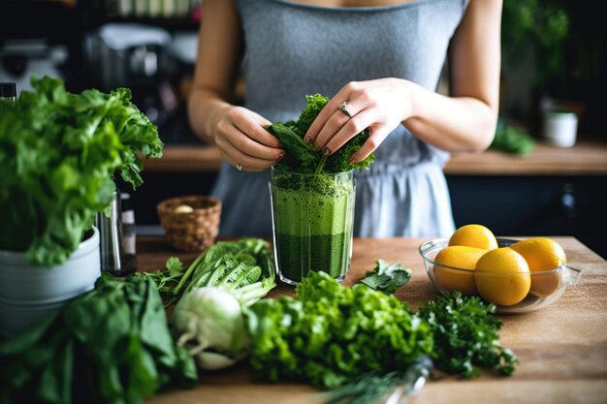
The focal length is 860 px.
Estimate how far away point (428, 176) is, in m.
1.39
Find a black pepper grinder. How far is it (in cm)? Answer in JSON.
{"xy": [128, 233], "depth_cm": 113.1}
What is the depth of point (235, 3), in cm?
132.4
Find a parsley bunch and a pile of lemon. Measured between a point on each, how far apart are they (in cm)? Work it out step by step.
Parsley bunch: at (466, 335), depth ≈ 90.2 cm
Pile of lemon: at (498, 265), depth ≈ 95.2 cm
Gap across the image ≈ 8.3 cm
Depth gap = 95.2 − 90.2 = 5.0 cm
Distance = √(gap across the image² + depth gap²) = √(8.3² + 5.0²) = 9.7 cm
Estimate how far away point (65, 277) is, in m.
0.89
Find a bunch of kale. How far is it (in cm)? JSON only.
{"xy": [307, 152], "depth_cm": 99.4}
